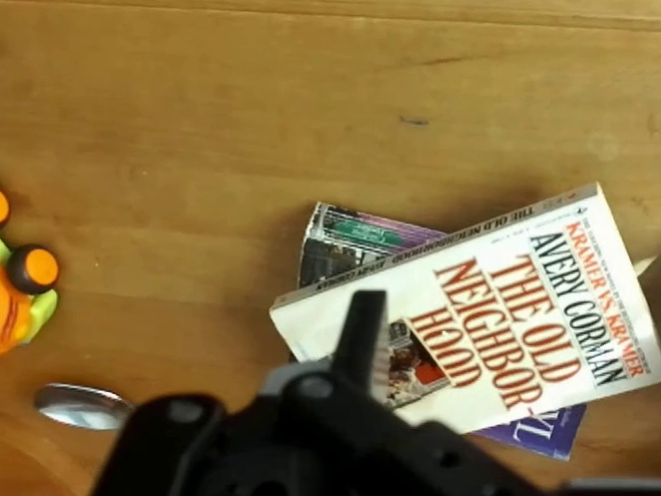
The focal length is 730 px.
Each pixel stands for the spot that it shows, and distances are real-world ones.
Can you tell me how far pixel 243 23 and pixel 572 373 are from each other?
23.5cm

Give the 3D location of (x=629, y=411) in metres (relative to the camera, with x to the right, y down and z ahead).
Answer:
(0.179, 0.099, 0.423)

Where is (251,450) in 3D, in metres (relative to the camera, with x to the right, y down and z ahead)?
(-0.011, 0.030, 0.114)

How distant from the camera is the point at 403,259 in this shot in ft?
1.181

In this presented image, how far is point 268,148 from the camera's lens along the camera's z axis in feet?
1.282

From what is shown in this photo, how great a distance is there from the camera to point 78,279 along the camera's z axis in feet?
1.545

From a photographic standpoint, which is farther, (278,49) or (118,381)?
(118,381)

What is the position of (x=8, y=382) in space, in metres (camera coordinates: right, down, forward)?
(-0.213, 0.090, 0.535)

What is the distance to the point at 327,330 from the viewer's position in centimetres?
38.2

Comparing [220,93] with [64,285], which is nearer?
[220,93]

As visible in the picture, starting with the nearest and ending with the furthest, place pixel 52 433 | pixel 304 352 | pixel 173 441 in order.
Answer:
pixel 173 441
pixel 304 352
pixel 52 433

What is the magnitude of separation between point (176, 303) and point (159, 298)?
0.035 ft

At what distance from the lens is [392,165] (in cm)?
37.8

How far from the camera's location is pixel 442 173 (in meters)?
0.373

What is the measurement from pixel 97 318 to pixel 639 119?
1.124 ft

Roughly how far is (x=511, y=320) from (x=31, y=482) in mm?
383

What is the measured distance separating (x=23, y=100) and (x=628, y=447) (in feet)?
1.309

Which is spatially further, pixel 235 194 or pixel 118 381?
pixel 118 381

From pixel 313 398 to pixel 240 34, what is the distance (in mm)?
282

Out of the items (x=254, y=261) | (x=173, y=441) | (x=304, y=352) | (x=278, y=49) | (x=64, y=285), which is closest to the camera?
(x=173, y=441)

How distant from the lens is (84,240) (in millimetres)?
454

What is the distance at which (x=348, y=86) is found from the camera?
14.25 inches

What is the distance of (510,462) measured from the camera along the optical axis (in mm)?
467
